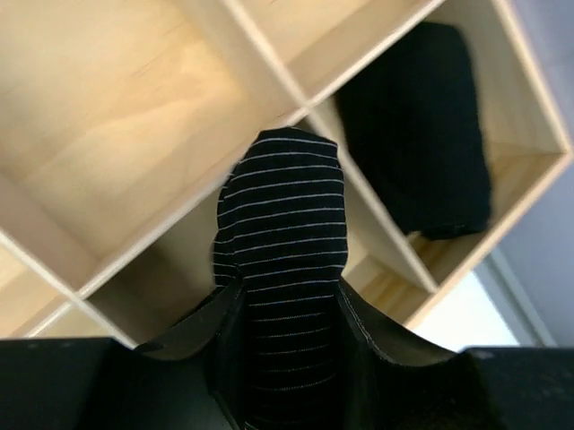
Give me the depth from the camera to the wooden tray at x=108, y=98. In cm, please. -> about 15.4cm
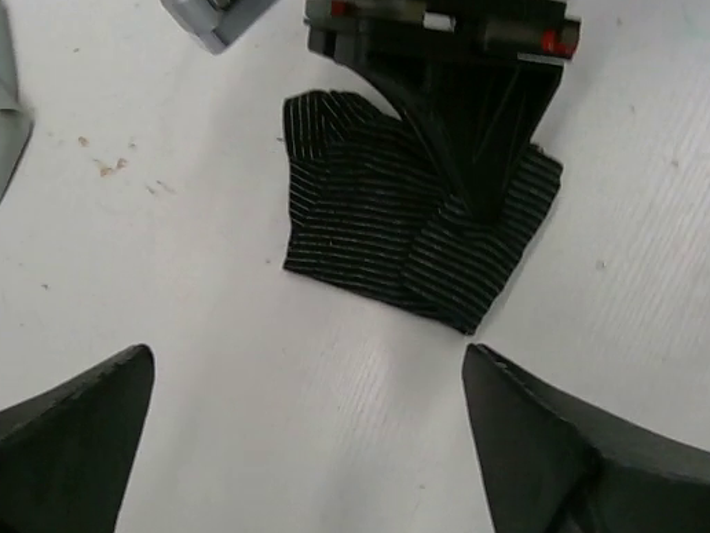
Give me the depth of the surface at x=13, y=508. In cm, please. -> about 8.0cm
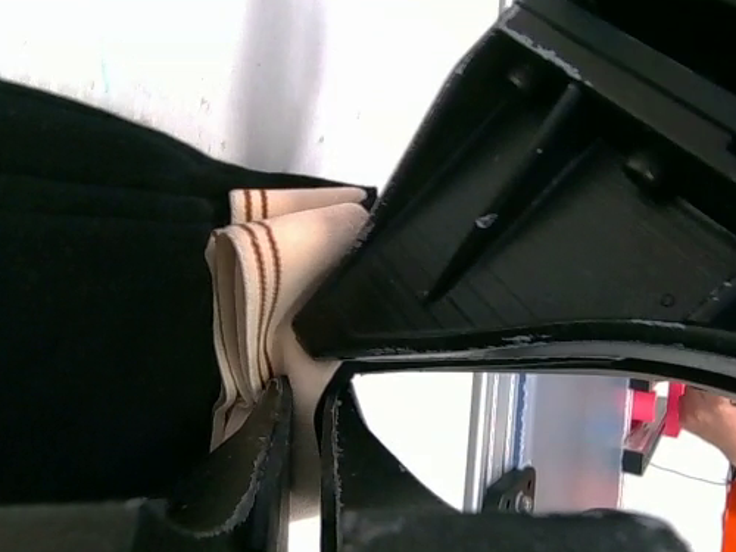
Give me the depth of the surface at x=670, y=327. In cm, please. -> about 8.4cm
